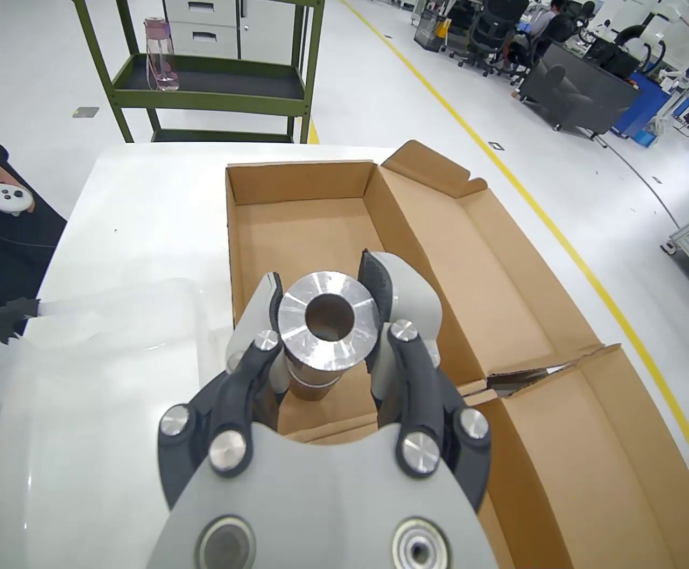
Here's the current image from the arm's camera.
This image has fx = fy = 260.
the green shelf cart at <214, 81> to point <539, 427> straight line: 1315mm
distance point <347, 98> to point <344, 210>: 1968mm
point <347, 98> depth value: 1919mm
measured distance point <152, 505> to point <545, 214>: 2007mm
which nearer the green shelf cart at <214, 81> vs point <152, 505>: point <152, 505>
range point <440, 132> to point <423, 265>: 1986mm
